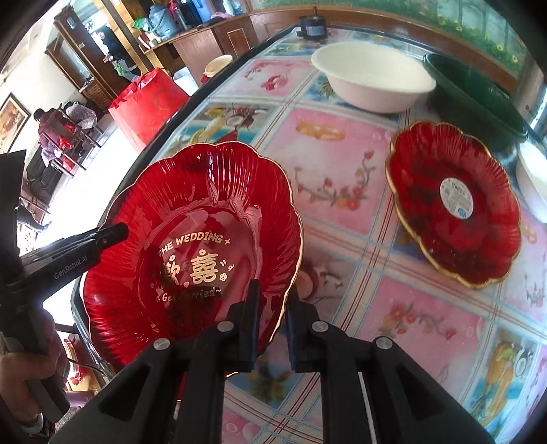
| lens-to-point <131, 162> distance | 59.2 in. |
| shallower of point <370, 79> and point <404, 280> | Point <404, 280>. |
| point <158, 197> depth from viewpoint | 7.4 in. |
| point <360, 173> observed depth | 6.7 in. |
| point <284, 346> range from camera | 5.3 in. |
| point <223, 127> depth from viewpoint | 9.3 in. |
